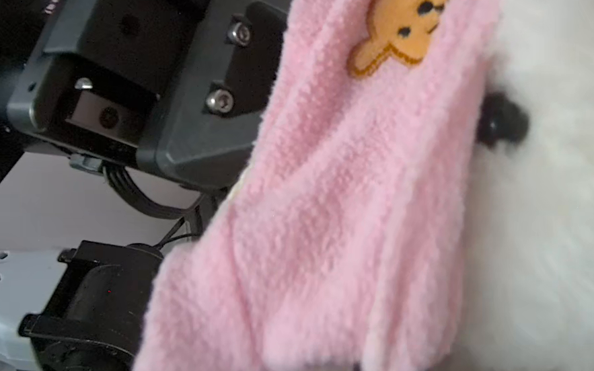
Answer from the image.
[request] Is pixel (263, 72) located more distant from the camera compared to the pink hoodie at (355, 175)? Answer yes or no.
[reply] Yes
